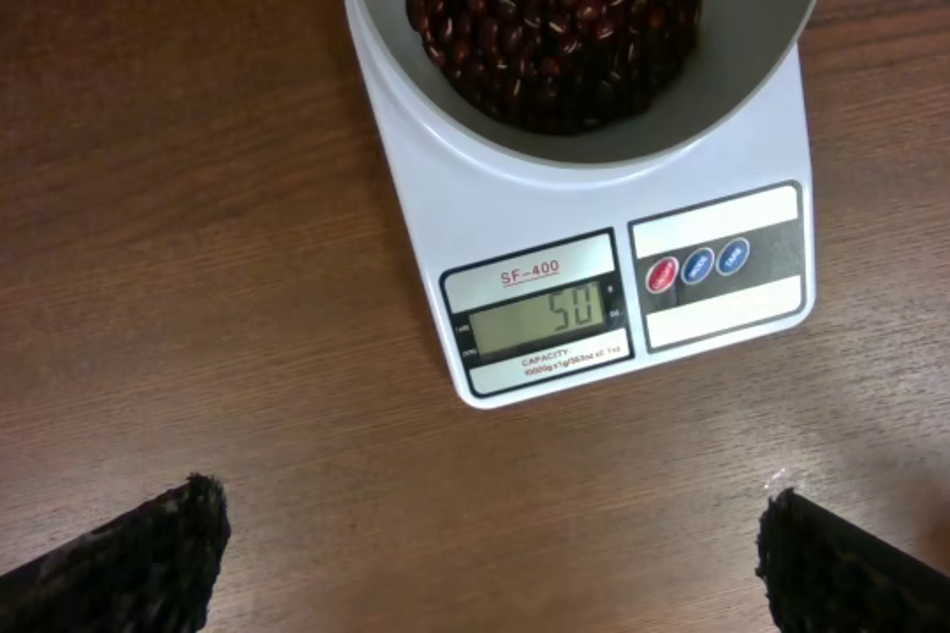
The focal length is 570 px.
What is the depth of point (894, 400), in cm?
26.6
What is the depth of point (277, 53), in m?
0.21
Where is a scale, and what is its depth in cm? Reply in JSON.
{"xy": [614, 252], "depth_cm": 21.8}
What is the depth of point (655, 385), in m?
0.26
